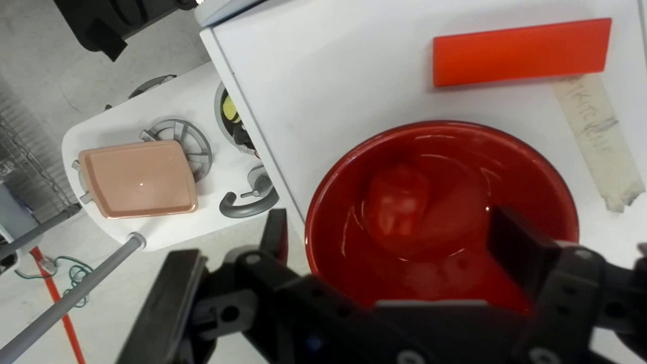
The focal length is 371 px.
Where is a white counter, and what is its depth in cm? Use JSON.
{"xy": [303, 76], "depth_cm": 25.2}
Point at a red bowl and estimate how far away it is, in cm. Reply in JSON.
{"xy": [445, 265], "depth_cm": 27.7}
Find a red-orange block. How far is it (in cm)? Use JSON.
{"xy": [521, 52], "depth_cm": 21.6}
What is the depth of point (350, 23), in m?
0.237
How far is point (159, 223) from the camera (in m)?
0.784
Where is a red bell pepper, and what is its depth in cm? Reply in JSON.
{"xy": [399, 200], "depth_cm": 24.0}
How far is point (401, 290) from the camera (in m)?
0.278
